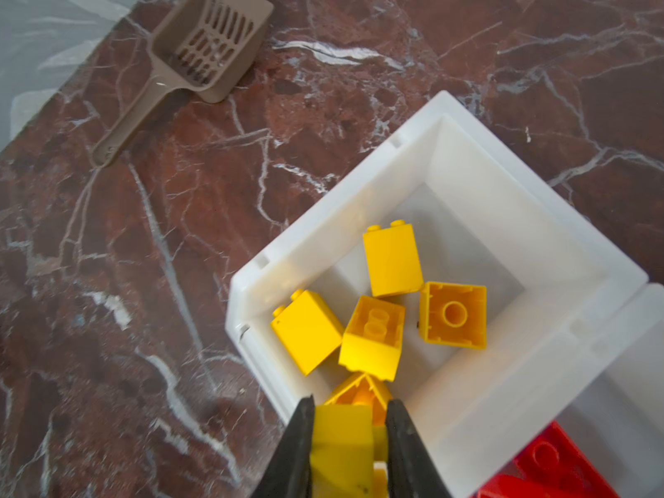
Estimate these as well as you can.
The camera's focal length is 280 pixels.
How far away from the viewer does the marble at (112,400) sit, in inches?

8.7 in.

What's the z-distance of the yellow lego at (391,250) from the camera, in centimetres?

17.7 cm.

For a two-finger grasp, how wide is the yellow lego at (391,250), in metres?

0.032 m.

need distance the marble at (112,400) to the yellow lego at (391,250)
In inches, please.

9.6 in.

